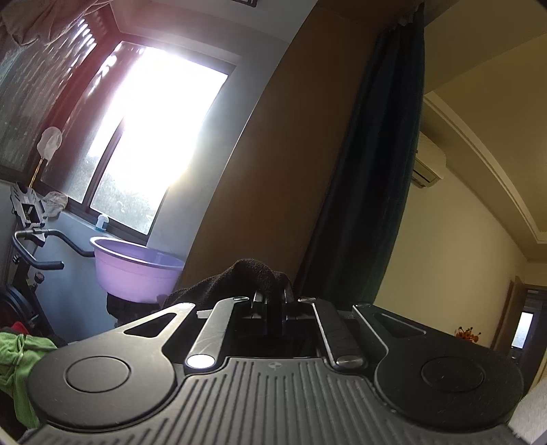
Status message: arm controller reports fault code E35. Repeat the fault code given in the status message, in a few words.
Fault code E35

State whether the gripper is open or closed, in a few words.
It looks open.

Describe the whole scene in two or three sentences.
The view is a tilted look into a room, with a bright window on the left, a purple plastic basin below it and a tall brown panel beside a dark curtain in the middle. A white air conditioner is mounted on the pale wall to the right. Two black gripper fingers reach in along the bottom, with a dark, crumpled-looking item between them.

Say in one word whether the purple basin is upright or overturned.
Upright

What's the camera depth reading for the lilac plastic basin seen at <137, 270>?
About 779 millimetres

